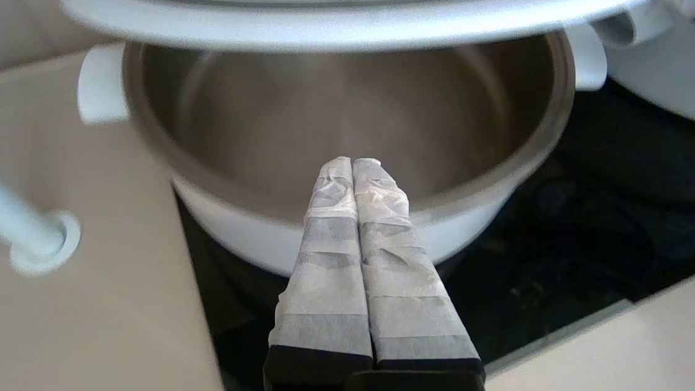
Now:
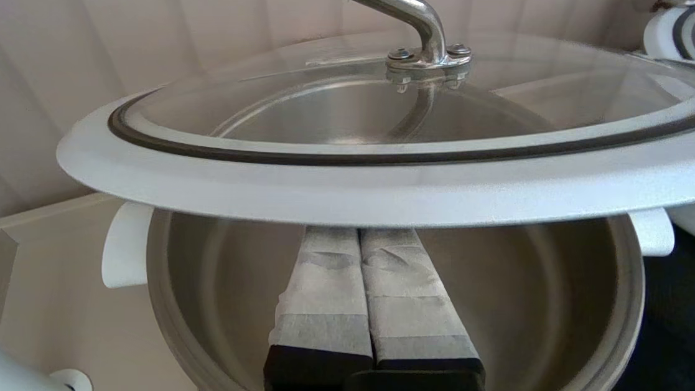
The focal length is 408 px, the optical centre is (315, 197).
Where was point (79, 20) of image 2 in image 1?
out of view
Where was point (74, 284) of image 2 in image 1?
[50, 142]
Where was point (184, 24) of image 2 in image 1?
out of view
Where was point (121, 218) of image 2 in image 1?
[90, 63]
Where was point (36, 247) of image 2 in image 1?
[5, 111]
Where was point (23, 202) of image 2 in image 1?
out of view
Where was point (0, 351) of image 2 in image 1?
out of view
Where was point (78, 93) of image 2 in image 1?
out of view
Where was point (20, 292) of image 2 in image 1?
out of view
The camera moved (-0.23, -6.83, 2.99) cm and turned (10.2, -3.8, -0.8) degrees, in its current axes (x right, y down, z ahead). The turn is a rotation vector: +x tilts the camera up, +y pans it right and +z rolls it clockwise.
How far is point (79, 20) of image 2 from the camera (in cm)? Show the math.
In image 1: out of view, so can't triangulate
Depth: about 36.8 cm
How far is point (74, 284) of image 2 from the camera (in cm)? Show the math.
In image 1: (50, 142)
Lens distortion: small
Corrected for the turn = (50, 142) rotated by (-10.2, 3.8, 0.8) degrees = (89, 212)
Shift in y = 212 - 284 = -72 px
Pixels from centre = 212 - 197 = 15 px
Depth = (focal length * move down - pixels from centre * move ahead) / shift = (408 * (-6.83) - 15 * 2.99) / (-72) = (-2786.64 - 44.85) / (-72) = -2831.49 / (-72) = 39.3 cm
